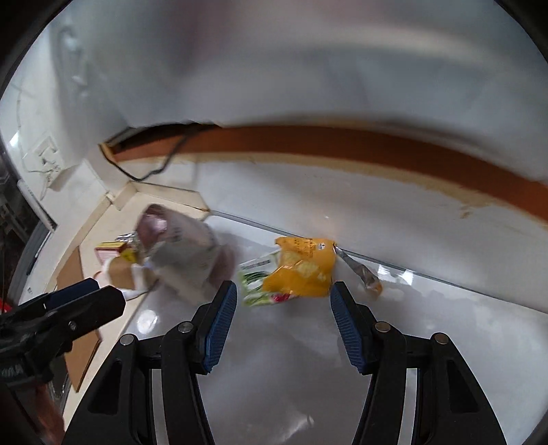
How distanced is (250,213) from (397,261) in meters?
0.197

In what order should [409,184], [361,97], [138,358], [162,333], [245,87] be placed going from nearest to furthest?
[138,358], [361,97], [245,87], [409,184], [162,333]

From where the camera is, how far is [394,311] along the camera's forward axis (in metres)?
0.176

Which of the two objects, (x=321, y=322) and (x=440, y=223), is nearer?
(x=440, y=223)

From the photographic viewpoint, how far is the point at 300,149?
0.163 meters

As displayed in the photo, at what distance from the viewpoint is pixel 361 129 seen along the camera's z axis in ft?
0.394

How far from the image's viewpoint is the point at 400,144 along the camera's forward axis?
114 mm

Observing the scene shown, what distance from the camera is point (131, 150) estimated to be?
33.2 cm

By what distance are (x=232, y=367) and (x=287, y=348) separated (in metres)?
0.062

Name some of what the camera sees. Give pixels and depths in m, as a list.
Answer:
- yellow wrapper [303, 270]: 0.189 m

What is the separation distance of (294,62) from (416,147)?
0.091 meters

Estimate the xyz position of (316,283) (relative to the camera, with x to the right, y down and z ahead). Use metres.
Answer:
(0.034, 0.043, 0.184)

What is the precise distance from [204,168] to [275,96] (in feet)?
0.598

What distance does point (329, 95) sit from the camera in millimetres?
88

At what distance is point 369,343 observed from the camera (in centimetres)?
6.6

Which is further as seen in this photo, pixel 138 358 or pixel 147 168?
pixel 147 168

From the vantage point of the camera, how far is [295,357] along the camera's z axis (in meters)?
0.177

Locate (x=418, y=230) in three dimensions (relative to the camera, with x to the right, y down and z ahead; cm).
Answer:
(12.6, -0.4, 16.1)
